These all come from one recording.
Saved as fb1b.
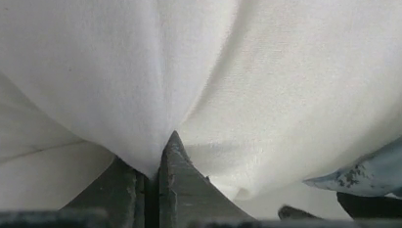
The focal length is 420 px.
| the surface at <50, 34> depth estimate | 14 centimeters |
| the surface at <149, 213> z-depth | 8 centimeters |
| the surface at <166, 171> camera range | 11 centimeters |
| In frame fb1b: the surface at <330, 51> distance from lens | 19 centimeters |
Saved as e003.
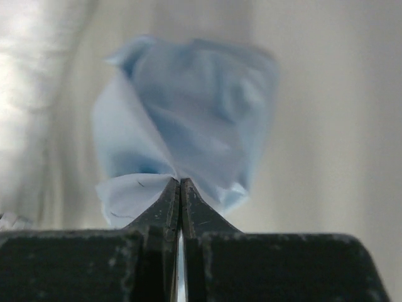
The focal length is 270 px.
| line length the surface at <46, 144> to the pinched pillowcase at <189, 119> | 30 centimeters |
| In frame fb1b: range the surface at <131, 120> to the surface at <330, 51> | 10 centimeters |
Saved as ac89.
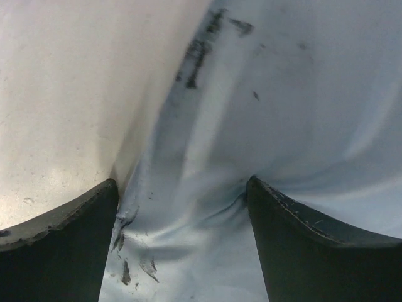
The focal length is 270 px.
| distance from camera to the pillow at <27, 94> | 14 centimeters |
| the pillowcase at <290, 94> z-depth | 14 centimeters |
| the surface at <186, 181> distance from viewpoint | 14 centimeters |
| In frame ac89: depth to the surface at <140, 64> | 13 centimeters |
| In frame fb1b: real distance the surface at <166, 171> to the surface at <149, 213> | 2 centimeters |
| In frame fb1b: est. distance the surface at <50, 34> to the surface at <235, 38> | 7 centimeters |
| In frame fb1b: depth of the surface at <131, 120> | 13 centimeters |
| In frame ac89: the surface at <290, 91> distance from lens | 14 centimeters |
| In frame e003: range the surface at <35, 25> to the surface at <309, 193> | 50 centimeters |
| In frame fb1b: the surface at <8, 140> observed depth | 15 centimeters |
